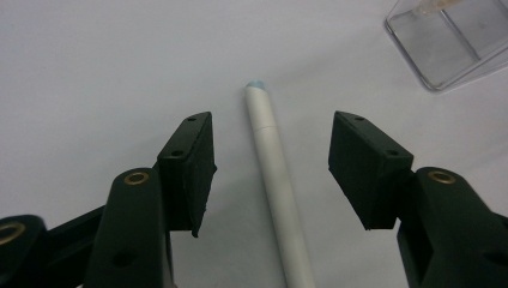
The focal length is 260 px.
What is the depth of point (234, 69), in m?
0.159
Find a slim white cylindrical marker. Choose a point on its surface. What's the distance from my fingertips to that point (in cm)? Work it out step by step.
Where the fingertips would meet: at (277, 148), depth ≈ 11.2 cm
Slim white cylindrical marker: at (272, 174), depth ≈ 13.1 cm
Forward = object depth - fingertip depth = 13.1 - 11.2 = 1.9 cm
Right of the fingertips ≈ -0.1 cm
Down from the fingertips ≈ 1.3 cm
Distance = sqrt(forward^2 + right^2 + down^2) = sqrt(1.9^2 + (-0.1)^2 + 1.3^2) = 2.3 cm
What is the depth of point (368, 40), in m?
0.168
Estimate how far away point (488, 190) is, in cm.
14.3
